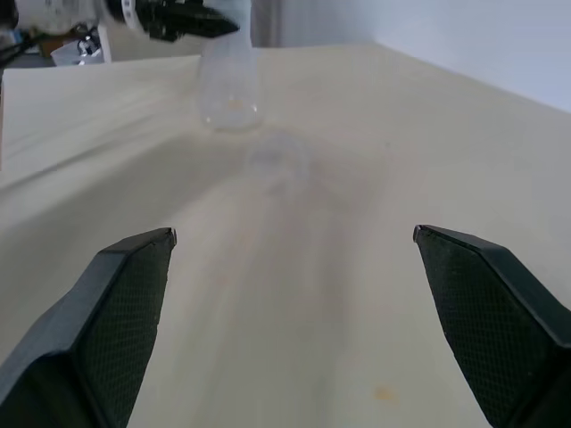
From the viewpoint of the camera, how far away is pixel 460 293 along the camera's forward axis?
3.10 inches

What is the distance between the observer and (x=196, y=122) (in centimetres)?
45.9

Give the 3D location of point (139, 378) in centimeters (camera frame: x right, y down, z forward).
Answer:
(-3.1, 3.6, 7.7)

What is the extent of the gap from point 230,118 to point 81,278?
0.365 m

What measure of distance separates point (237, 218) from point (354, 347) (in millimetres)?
147

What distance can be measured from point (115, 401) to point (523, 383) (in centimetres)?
7.4

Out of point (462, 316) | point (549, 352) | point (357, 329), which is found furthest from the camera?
point (357, 329)

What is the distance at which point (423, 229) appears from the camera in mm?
100

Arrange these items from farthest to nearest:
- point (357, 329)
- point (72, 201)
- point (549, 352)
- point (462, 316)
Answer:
point (72, 201), point (357, 329), point (462, 316), point (549, 352)

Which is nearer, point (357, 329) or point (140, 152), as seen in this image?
point (357, 329)

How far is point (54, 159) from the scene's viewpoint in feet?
1.223

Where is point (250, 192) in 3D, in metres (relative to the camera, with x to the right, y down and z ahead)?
(-0.029, -0.020, 0.333)

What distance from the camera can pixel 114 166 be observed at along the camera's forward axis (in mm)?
366

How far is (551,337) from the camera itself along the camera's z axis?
55 mm

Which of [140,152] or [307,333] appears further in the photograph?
[140,152]

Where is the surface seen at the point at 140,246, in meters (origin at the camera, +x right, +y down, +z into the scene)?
(-0.031, 0.007, 0.078)

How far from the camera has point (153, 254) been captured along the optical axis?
85 mm

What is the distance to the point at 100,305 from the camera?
0.060 meters

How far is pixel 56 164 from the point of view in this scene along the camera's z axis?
365 mm

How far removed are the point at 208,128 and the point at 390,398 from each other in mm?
366

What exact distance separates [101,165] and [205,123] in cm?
12.8

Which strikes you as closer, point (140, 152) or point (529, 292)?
point (529, 292)

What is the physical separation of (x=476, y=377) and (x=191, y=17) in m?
0.362
